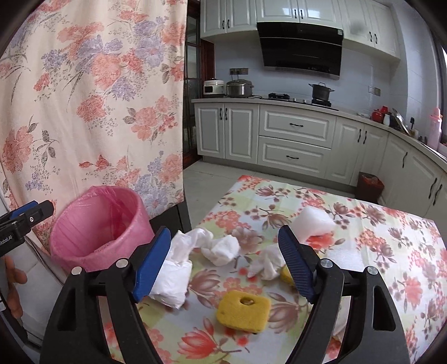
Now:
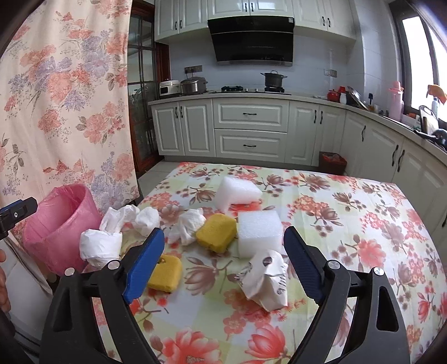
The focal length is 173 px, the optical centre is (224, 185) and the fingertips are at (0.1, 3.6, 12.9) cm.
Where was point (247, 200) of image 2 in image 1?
[323, 232]
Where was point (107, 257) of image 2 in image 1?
[175, 292]
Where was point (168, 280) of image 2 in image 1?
[259, 324]
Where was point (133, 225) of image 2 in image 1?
[204, 252]
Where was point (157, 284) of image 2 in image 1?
[245, 327]
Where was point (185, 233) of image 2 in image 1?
[272, 268]
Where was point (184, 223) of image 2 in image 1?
[270, 258]
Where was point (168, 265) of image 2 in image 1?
[258, 307]
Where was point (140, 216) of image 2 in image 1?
[218, 246]
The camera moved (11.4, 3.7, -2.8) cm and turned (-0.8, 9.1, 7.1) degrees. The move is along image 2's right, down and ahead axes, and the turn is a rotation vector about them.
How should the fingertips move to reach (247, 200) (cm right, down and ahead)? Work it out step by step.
In image 1: (323, 232)
Lens distortion: too large to triangulate
Estimated depth ≈ 36.3 cm
Right of the camera = (x - centre x) × depth / focal length = (247 - 224) × 36.3 / 173 = 4.8 cm
Down from the camera = (y - centre y) × depth / focal length = (200 - 185) × 36.3 / 173 = 3.1 cm
From the fingertips = (right, down, depth) - fingertips = (4.8, 3.1, 36.3) - (0.1, 3.6, 12.9) = (4.7, -0.5, 23.4) cm
Between the fingers? no
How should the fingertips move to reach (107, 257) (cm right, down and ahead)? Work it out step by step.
In image 1: (175, 292)
Lens distortion: too large to triangulate
Estimated depth ≈ 21.7 cm
Right of the camera ≈ -19.2 cm
Down from the camera ≈ 11.8 cm
From the fingertips = (right, down, depth) - fingertips = (-19.2, 11.8, 21.7) - (0.1, 3.6, 12.9) = (-19.3, 8.2, 8.8) cm
Between the fingers? no
